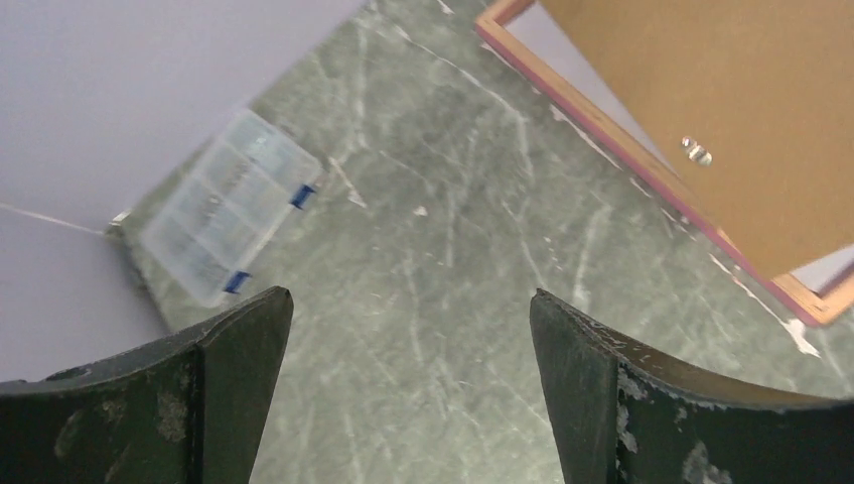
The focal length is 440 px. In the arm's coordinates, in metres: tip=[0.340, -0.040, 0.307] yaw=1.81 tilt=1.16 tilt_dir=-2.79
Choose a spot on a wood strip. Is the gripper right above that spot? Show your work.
Wood strip: at (817, 310)
Spot straight below the gripper: (495, 337)
Offset right in the image: about 0.264 m
Offset up in the image: about 0.020 m
Image right, in the arm's axes = (cos(yaw), sin(yaw)) = (cos(1.81), sin(1.81)) = (-0.237, 0.972)
Image up, in the arm's axes = (-sin(yaw), cos(yaw)) = (-0.972, -0.237)
Move = offset right * image right + offset up * image up = 0.264 * (-0.237, 0.972) + 0.020 * (-0.972, -0.237) = (-0.082, 0.252) m
Goal = tip + move = (0.340, -0.040) + (-0.082, 0.252) = (0.258, 0.212) m
Distance to move = sqrt((-0.082)^2 + 0.252^2) = 0.265 m
Lined up (within 0.02 m)? 0.265 >= 0.02, so no
